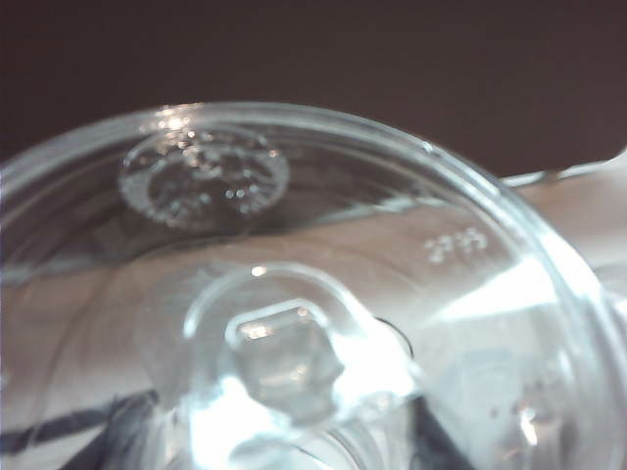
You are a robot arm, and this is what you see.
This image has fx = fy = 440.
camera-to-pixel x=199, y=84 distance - 11.9in
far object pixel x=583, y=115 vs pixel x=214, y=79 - pixel x=583, y=115
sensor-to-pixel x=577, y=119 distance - 17.8in
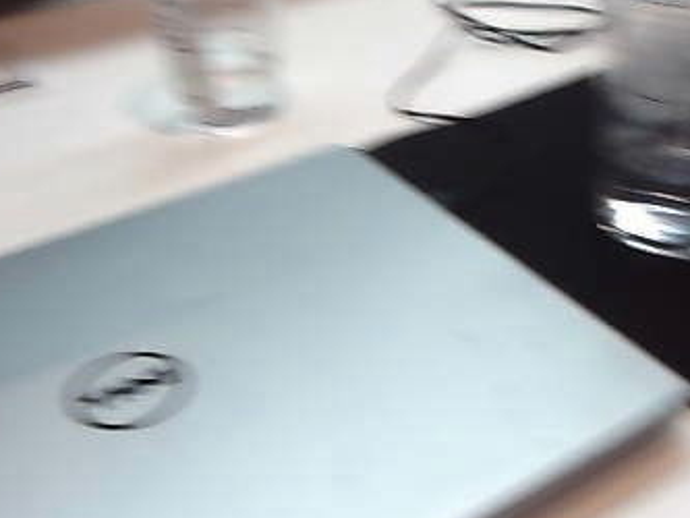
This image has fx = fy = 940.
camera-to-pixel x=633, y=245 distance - 16.7in
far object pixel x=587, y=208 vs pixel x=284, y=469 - pixel x=587, y=208
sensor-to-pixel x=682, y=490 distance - 12.2in
